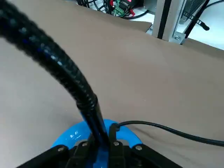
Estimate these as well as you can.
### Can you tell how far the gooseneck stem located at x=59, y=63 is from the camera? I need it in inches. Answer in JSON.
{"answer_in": 2.0}

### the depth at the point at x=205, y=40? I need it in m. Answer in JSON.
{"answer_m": 0.282}

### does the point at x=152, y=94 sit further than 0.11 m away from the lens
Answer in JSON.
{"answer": true}

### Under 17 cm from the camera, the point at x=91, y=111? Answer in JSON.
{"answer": true}

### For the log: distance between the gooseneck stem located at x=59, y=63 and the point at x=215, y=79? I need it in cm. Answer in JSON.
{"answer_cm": 25.2}

